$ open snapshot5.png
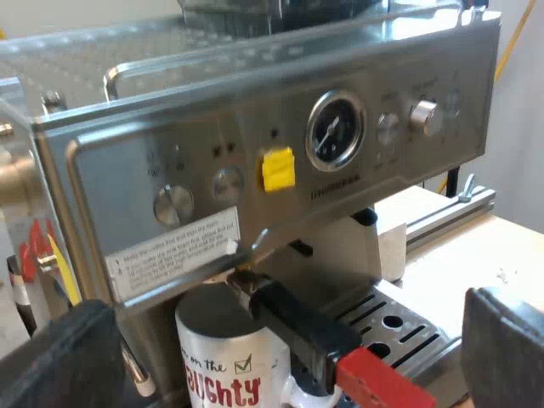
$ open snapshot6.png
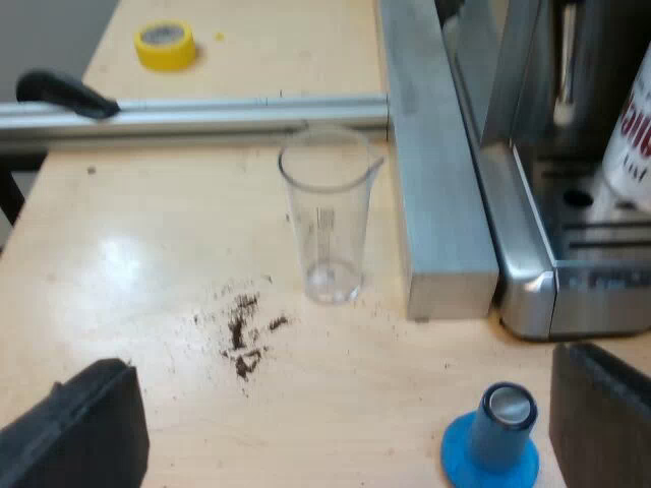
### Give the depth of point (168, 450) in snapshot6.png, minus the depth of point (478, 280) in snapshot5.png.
-11.3 inches

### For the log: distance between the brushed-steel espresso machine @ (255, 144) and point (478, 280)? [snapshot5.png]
18.4 inches

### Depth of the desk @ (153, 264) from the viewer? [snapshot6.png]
17.1 inches

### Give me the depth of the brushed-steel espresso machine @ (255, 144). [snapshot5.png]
10.1 inches

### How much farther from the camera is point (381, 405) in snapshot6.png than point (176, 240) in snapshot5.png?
4.5 inches

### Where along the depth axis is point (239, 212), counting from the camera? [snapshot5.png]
10.4 inches

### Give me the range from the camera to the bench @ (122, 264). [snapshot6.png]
17.1 inches

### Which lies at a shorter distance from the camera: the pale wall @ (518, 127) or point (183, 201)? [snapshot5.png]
point (183, 201)

